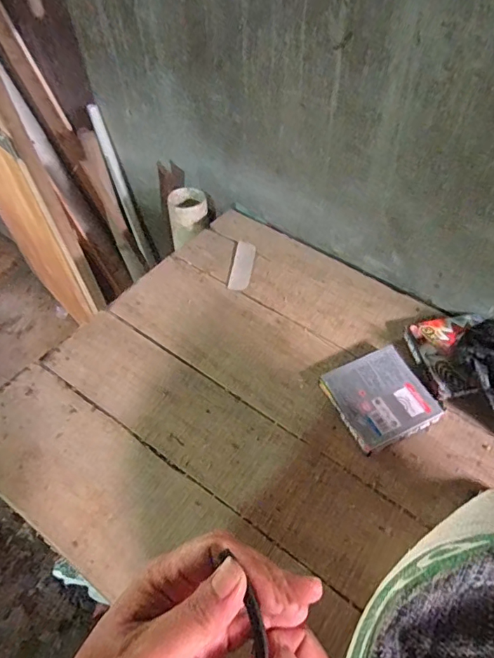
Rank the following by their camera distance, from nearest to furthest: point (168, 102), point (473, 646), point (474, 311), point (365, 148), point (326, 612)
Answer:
point (473, 646), point (326, 612), point (365, 148), point (474, 311), point (168, 102)

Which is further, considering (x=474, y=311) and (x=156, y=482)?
(x=474, y=311)

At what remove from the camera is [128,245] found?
1309 mm

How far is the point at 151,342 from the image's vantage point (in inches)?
31.45

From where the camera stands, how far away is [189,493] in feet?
2.112

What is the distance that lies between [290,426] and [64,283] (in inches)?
51.20

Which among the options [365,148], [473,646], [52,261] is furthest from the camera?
[52,261]

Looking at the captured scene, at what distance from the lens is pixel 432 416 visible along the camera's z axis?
69.2 cm

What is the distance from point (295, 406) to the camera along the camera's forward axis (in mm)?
724

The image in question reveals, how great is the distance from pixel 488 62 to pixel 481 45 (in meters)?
0.020

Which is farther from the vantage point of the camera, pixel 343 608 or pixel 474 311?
pixel 474 311

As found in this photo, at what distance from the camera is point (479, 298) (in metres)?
0.792

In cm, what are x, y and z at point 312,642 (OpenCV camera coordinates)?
(4.0, 19.0, 27.9)

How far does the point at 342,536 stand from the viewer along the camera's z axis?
2.000ft

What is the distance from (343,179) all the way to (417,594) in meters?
0.646

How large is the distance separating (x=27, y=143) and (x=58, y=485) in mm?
695

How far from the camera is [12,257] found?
2.181 metres

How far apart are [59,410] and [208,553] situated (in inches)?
21.25

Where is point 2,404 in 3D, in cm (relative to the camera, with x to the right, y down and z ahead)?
(-38.0, 11.7, 71.9)

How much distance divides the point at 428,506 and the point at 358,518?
0.101m

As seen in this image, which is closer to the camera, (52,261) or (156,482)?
(156,482)

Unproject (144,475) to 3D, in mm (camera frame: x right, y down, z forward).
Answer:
(-145, 207, 656)

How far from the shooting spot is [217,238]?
0.956 m
